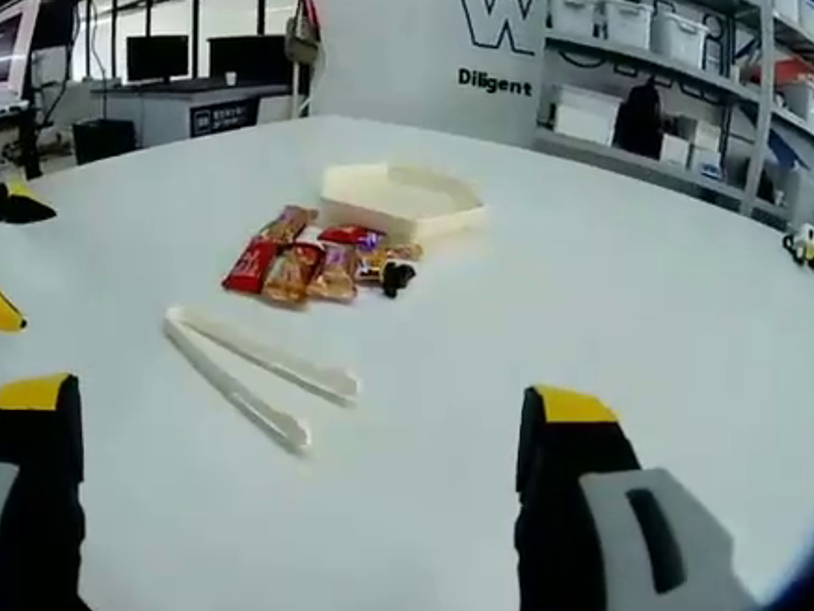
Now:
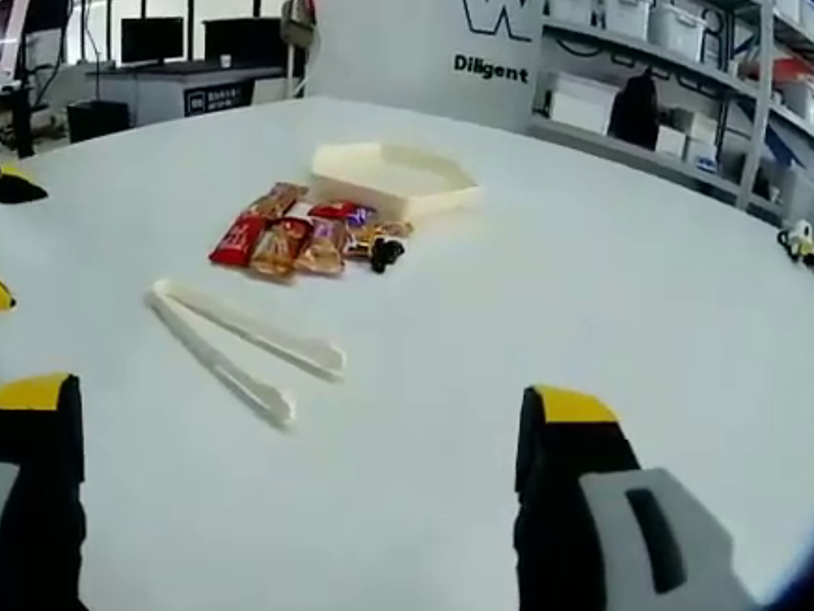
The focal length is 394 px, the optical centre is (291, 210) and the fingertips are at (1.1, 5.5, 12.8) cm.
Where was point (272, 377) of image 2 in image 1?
[288, 405]
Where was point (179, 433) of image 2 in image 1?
[197, 459]
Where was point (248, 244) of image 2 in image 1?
[260, 271]
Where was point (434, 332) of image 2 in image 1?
[445, 355]
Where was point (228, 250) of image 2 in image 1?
[240, 277]
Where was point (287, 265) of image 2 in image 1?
[300, 291]
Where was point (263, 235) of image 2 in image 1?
[275, 261]
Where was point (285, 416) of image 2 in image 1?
[301, 442]
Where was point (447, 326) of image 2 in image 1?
[458, 349]
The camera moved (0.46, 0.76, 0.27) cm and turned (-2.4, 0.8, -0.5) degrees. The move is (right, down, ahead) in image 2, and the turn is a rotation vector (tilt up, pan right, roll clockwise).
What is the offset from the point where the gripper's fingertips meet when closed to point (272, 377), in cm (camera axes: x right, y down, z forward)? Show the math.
In image 1: (288, 405)
Lens distortion: too large to triangulate
Depth by eye ≈ 20.3 cm
Right of the camera ≈ -1.1 cm
Down from the camera ≈ 9.2 cm
From the fingertips = (right, down, depth) - fingertips = (-1.1, 9.2, 20.3) - (1.1, 5.5, 12.8) = (-2.2, 3.7, 7.5) cm
Would closing now pinch that exact spot? no
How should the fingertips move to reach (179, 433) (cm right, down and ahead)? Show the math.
In image 1: (197, 459)
Lens distortion: significant, but it mostly cancels in the depth
With the camera's turn undone = (197, 459) rotated by (2.4, -0.8, 0.5) degrees = (192, 436)
Parallax in x = 192 - 179 = 13 px
Pixels from centre = 192 - 291 = -99 px
Depth = (focal length * move right - pixels from centre * move ahead) / parallax = (394 * 0.46 - (-99) * 0.27) / 13 = (181.24 - (-26.73)) / 13 = 207.97 / 13 = 16.0 cm
Right of the camera ≈ -5.3 cm
Down from the camera ≈ 10.6 cm
From the fingertips = (right, down, depth) - fingertips = (-5.3, 10.6, 16.0) - (1.1, 5.5, 12.8) = (-6.4, 5.1, 3.2) cm
Would closing now pinch that exact spot? no
